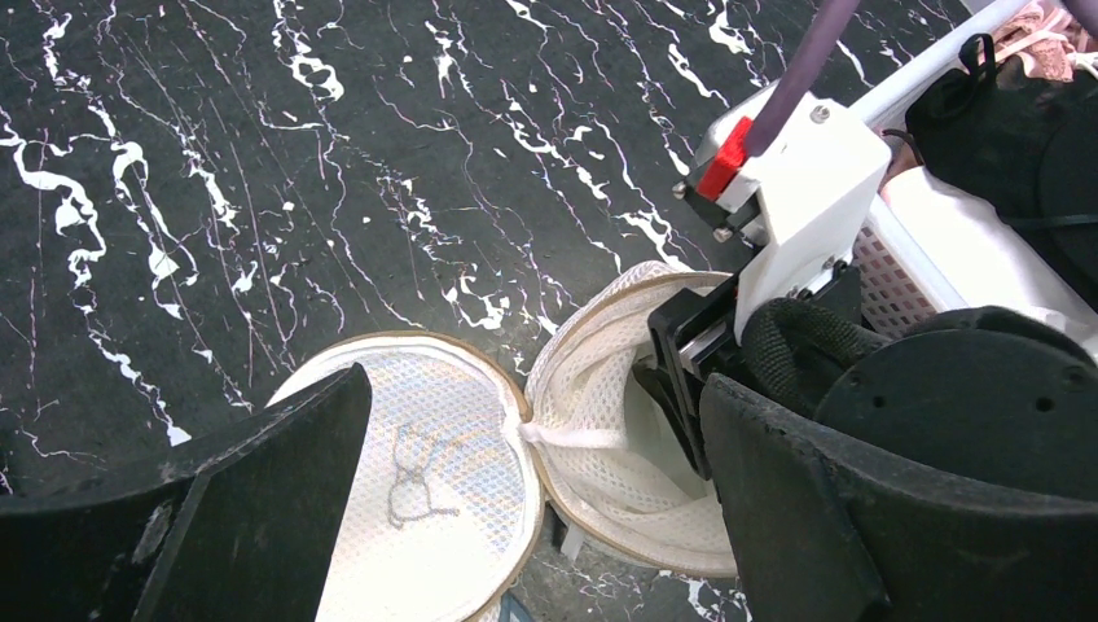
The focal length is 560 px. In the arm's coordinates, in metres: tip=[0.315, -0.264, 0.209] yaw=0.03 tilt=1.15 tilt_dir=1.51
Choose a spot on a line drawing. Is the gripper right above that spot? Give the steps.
Line drawing: at (414, 480)
Going straight down, the gripper lands at: (475, 433)
Offset right in the picture ≈ -0.033 m
Offset up in the picture ≈ -0.026 m
Picture right, in the arm's axes = (cos(yaw), sin(yaw)) = (cos(0.03), sin(0.03)) = (1.000, 0.030)
Picture up, in the arm's axes = (-sin(yaw), cos(yaw)) = (-0.030, 1.000)
Move = offset right × picture right + offset up × picture up = -0.033 × (1.000, 0.030) + (-0.026) × (-0.030, 1.000) = (-0.032, -0.027) m
Goal = tip + move = (0.315, -0.264) + (-0.032, -0.027) = (0.283, -0.291) m
Distance to move = √((-0.032)² + (-0.027)²) = 0.042 m
Lined up (within 0.02 m)? 0.042 ≥ 0.02, so no
